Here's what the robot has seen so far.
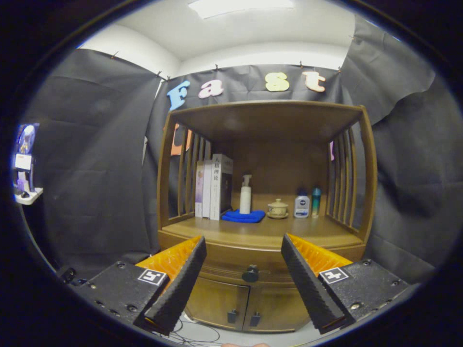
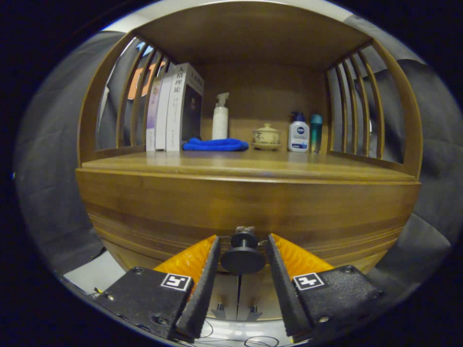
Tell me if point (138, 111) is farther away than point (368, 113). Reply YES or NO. YES.
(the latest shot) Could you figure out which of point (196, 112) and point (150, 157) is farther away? point (196, 112)
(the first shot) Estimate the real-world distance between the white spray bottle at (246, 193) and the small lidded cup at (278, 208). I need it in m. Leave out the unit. 0.14
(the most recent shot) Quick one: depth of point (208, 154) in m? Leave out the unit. 0.27
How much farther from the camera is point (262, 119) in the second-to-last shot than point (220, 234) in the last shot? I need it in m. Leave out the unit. 0.28
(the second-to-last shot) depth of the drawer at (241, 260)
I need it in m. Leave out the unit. 0.30
